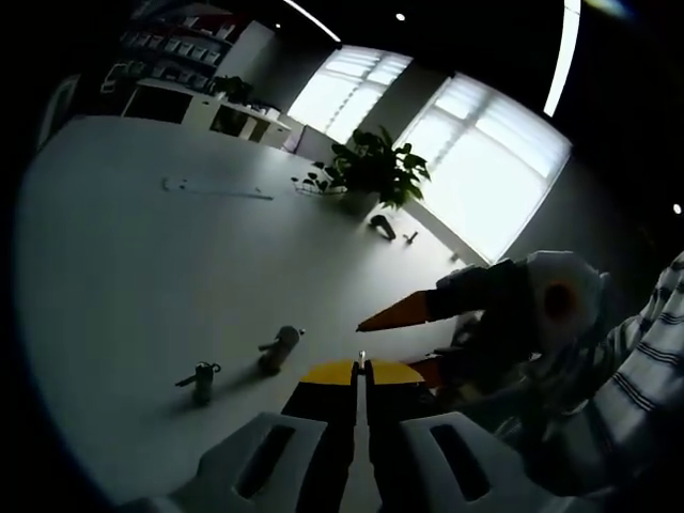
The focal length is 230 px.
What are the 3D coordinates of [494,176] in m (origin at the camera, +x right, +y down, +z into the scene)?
(1.504, -0.935, 2.048)

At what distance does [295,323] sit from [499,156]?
2690 mm

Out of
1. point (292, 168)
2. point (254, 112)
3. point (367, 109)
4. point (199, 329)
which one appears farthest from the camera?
point (367, 109)

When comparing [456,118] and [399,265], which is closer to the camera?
[399,265]

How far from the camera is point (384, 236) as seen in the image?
892mm

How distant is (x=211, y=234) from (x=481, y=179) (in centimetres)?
257.2

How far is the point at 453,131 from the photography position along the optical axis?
7.164ft

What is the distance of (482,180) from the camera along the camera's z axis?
212.0cm

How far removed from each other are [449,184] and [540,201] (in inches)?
43.07

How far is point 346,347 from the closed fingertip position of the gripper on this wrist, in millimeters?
205

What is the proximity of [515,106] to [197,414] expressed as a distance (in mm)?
3284

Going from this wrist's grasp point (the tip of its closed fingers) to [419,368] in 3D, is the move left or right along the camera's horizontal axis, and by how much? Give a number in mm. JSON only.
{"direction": "right", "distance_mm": 36}

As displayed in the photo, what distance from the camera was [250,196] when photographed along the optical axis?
0.49m

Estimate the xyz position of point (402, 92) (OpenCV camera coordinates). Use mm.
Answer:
(582, -2207, 2315)

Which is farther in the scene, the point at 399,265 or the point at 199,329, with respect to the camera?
the point at 399,265

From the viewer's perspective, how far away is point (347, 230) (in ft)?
2.28

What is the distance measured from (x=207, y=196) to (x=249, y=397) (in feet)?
1.28

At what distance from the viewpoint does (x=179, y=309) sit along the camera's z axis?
18.8 cm

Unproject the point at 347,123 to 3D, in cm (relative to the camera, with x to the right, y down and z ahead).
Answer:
(-14.5, -204.3, 290.8)

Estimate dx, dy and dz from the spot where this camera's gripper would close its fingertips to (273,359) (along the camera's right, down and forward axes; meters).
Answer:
(-0.087, 0.038, 0.083)

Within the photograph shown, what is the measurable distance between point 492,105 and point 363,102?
181.7cm

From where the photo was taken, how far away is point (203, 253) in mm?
270

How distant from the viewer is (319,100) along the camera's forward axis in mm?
3109

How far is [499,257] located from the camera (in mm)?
2107

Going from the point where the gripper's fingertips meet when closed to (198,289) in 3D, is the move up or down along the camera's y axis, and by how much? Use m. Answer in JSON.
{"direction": "up", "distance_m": 0.025}

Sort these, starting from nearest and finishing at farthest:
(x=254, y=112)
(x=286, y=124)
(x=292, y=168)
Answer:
(x=292, y=168) < (x=254, y=112) < (x=286, y=124)

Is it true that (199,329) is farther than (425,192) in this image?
No
